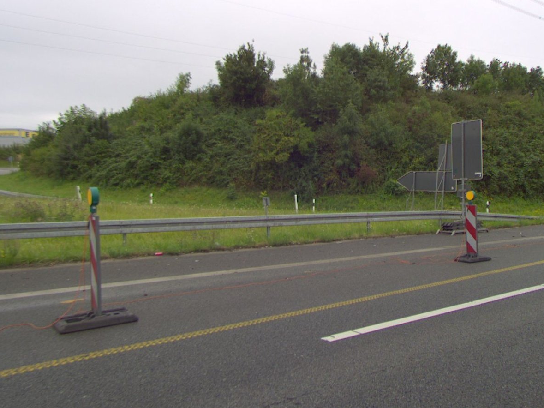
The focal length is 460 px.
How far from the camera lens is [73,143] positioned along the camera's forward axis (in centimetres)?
4611

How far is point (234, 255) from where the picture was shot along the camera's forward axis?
33.8ft

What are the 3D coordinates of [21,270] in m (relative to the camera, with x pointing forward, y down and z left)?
(8.60, 1.15, 4.48)

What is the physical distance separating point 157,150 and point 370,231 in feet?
95.1

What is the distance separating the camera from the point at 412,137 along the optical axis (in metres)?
36.8

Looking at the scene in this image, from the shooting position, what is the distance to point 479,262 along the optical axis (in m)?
9.31

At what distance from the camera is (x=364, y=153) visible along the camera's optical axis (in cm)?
3625

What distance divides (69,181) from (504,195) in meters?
39.1

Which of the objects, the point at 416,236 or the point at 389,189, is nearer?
the point at 416,236

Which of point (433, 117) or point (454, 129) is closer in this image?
point (454, 129)

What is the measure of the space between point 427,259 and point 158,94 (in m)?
45.5

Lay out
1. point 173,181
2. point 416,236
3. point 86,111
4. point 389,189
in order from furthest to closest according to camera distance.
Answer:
point 86,111
point 173,181
point 389,189
point 416,236

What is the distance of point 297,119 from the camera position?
36240 millimetres

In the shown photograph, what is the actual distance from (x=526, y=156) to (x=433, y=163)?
9284 mm

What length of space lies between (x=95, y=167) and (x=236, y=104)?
15.3 metres

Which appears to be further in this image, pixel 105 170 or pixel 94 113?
pixel 94 113

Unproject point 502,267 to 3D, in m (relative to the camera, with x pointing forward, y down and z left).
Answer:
(8.64, 1.19, -4.47)

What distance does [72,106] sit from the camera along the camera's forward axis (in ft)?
181

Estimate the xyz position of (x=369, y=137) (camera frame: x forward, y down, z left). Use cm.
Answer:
(3867, -547, -838)

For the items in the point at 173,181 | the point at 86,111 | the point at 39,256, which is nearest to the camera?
the point at 39,256

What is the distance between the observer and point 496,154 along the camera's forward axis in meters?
37.8

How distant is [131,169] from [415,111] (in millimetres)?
24851

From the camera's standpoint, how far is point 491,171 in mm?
36173
